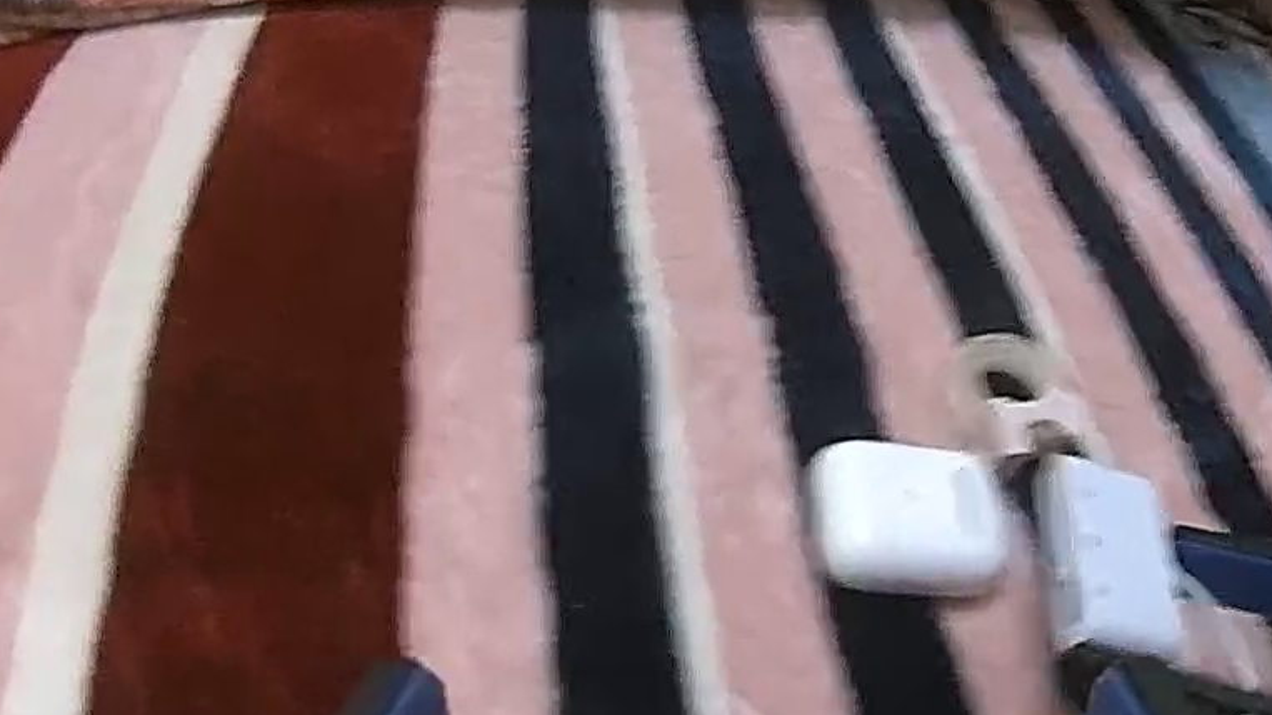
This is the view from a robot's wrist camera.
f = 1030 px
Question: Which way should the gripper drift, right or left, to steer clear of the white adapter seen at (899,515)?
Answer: left

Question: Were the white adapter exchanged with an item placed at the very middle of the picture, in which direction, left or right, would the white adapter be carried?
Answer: left

